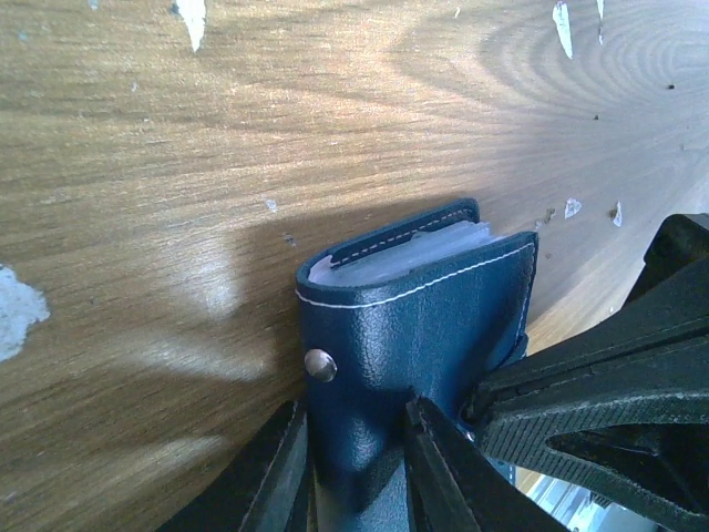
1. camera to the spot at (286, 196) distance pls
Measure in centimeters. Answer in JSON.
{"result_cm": 8.4}
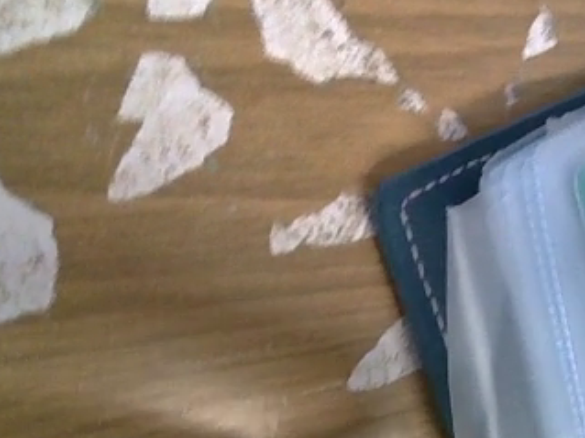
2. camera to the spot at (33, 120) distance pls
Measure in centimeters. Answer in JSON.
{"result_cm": 8.6}
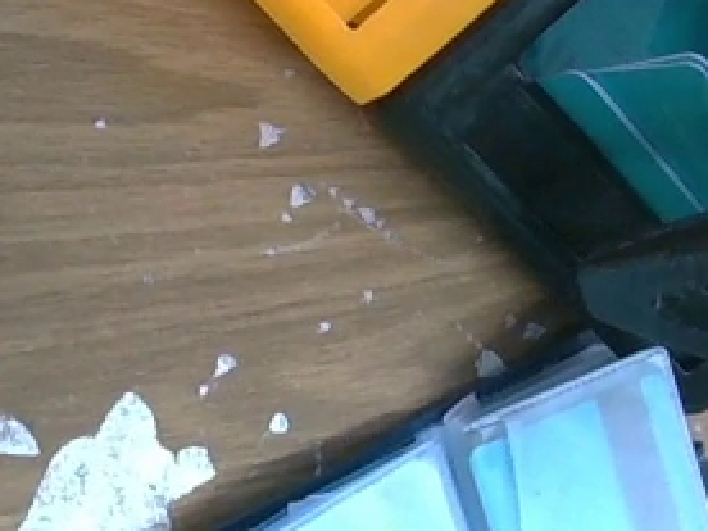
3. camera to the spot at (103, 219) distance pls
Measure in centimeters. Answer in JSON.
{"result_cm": 19.4}
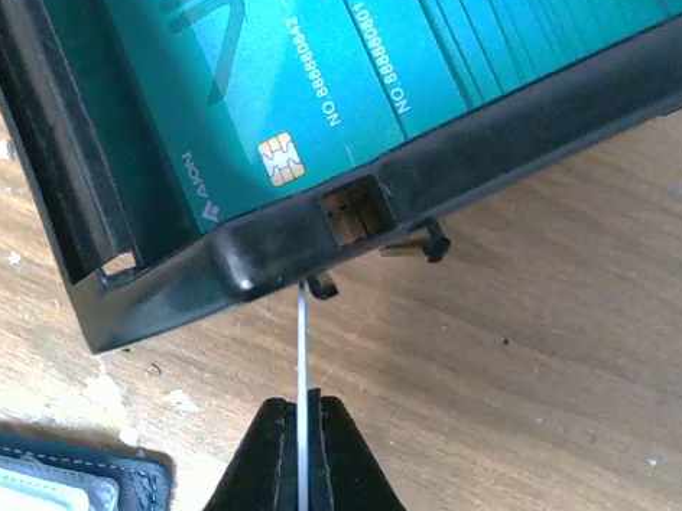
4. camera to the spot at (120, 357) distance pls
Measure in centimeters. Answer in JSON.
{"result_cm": 14.1}
